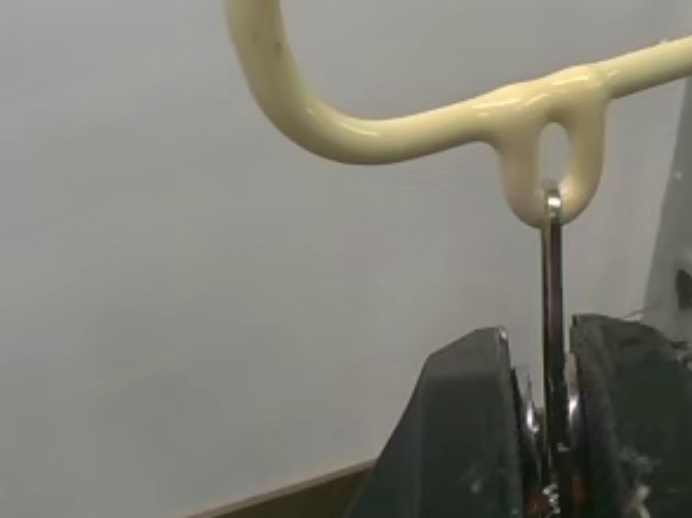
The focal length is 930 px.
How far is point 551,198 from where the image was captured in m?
0.119

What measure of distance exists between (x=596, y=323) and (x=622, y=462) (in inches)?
1.00

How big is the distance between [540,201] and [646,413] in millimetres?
45

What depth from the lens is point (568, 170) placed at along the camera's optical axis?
0.121m

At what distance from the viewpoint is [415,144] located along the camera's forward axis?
11.1 centimetres

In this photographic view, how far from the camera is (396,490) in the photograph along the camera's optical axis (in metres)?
0.074

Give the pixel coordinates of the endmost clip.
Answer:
(547, 319)

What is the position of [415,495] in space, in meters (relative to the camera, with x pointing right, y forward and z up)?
(0.006, 0.072, -0.019)

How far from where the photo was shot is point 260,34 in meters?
0.102

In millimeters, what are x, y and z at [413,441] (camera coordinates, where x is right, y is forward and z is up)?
(6, 80, -16)

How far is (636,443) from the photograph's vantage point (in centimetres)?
7.2

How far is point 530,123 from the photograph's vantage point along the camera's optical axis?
4.42 inches

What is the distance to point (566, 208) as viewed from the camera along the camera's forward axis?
118mm
